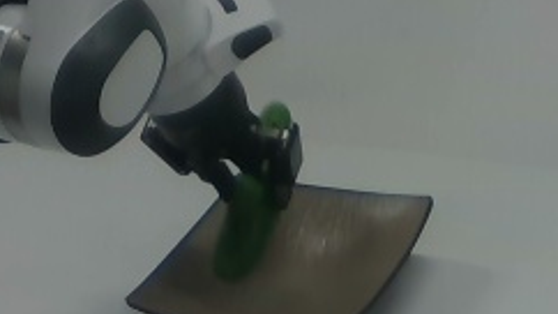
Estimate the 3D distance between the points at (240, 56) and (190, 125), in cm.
6.9
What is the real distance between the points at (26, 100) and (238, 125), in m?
0.221
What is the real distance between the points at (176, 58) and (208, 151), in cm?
14.9
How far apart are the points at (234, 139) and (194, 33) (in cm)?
12.9
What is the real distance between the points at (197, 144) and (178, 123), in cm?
2.8
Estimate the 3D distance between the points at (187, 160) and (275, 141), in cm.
11.0
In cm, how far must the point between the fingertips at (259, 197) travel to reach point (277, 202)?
3.3
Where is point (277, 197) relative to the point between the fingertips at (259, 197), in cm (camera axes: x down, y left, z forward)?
0.0, -1.6, -3.3
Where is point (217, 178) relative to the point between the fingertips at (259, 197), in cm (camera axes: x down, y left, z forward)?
-1.5, 3.5, -1.7
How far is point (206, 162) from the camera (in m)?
1.152
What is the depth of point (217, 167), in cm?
118.9
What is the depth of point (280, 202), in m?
1.179
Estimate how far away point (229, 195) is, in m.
1.210
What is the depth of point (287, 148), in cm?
109.8
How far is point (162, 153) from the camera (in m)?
1.166
